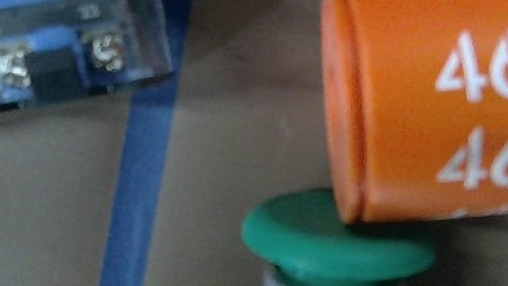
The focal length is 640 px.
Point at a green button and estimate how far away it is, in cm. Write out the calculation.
Location: (331, 260)
Endpoints: (248, 215), (413, 276)
Apparent size = sqrt((413 - 248)^2 + (276 - 215)^2) = 176 px
True size: about 3.4 cm
Distance = focal length * true size / apparent size = 640 * 3.4 / 176 = 12.4 cm
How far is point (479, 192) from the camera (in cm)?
10.8
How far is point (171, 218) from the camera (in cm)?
14.6
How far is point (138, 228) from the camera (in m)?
0.146
